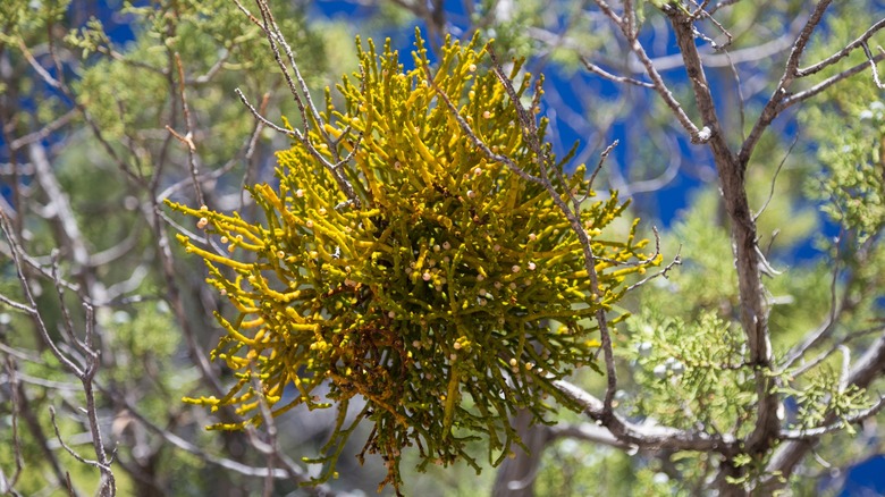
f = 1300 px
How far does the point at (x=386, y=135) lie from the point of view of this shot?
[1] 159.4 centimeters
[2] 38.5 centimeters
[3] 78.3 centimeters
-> 3
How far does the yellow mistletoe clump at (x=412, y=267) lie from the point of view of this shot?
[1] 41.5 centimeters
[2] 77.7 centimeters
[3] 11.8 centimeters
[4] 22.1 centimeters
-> 2
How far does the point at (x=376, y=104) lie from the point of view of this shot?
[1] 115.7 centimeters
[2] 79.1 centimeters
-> 2
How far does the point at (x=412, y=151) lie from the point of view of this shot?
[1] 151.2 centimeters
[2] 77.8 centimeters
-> 2
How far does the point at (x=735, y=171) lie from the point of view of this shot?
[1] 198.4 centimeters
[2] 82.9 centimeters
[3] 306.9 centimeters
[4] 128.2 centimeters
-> 2
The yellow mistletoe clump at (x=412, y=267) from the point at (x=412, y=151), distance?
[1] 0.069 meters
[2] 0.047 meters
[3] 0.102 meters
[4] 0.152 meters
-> 1
